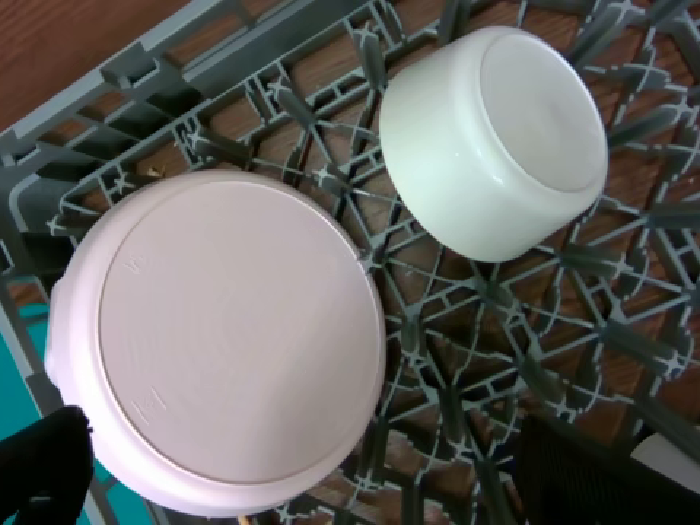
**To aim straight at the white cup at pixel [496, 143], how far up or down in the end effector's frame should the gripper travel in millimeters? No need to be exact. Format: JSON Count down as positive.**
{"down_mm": -33}

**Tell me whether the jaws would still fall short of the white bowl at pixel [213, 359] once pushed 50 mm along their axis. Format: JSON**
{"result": true}

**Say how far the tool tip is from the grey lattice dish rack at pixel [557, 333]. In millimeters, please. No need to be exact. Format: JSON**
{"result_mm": 263}

